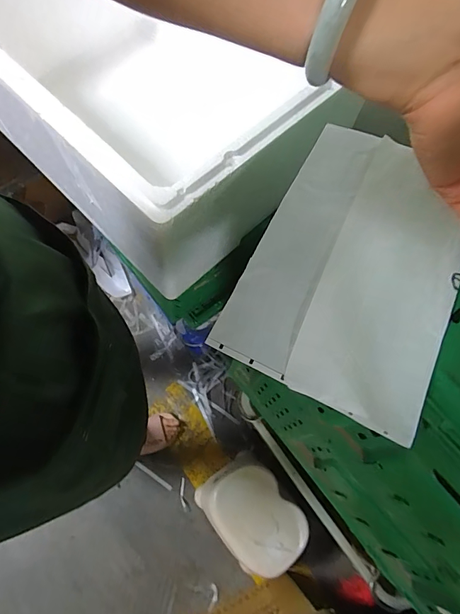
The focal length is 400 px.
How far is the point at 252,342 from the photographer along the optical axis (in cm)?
33.7

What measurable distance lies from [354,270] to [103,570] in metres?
1.20

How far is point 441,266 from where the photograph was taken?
0.37 m

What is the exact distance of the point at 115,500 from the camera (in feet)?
3.90

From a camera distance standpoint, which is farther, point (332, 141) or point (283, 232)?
point (332, 141)

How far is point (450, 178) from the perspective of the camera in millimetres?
235

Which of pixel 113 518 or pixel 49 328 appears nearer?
pixel 49 328

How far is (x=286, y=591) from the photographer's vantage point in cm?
98.5

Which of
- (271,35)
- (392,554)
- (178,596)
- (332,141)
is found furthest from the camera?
(178,596)

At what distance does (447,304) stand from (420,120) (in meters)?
0.20

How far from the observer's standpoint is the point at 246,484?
103.8cm

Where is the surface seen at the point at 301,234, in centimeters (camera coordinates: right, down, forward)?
(6.3, -6.6, 37.3)

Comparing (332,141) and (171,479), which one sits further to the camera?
(171,479)

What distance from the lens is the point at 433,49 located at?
0.603 feet

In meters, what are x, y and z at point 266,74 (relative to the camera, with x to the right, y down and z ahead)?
(0.051, -0.352, 0.610)

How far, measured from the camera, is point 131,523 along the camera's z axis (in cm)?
116.8

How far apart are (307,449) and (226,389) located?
68.5 cm

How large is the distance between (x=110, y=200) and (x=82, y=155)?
0.06 meters

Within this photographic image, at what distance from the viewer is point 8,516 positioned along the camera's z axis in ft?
1.25

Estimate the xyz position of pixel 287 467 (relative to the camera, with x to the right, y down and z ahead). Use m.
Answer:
(0.133, 0.392, 0.996)

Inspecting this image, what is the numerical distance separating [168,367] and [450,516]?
3.349 feet

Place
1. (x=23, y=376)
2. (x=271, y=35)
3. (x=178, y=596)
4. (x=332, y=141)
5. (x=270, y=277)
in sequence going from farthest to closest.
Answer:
1. (x=178, y=596)
2. (x=332, y=141)
3. (x=270, y=277)
4. (x=23, y=376)
5. (x=271, y=35)

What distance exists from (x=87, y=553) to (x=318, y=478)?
847 mm
